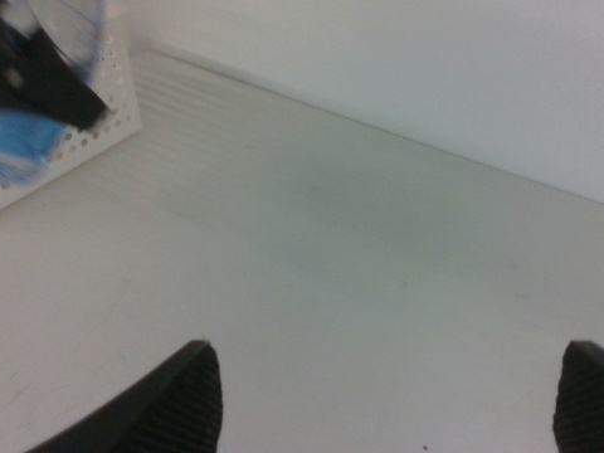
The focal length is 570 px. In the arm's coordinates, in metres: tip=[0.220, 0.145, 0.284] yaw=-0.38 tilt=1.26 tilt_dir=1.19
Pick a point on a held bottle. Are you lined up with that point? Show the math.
Held bottle: at (5, 120)
Where the gripper would land if lowered straight down: below the image
Offset right in the image ≈ -0.210 m
Offset up in the image ≈ 0.215 m
Image right, in the arm's axes = (cos(yaw), sin(yaw)) = (cos(-0.38), sin(-0.38)) = (0.929, -0.371)
Image up, in the arm's axes = (-sin(yaw), cos(yaw)) = (0.371, 0.929)
Move = offset right · image right + offset up · image up = -0.210 · (0.929, -0.371) + 0.215 · (0.371, 0.929) = (-0.115, 0.278) m
New position = tip + move = (0.220, 0.145) + (-0.115, 0.278) = (0.105, 0.423) m
Length of the move = √((-0.115)² + 0.278²) = 0.301 m
Lined up (within 0.02 m)? 0.301 ≥ 0.02, so no
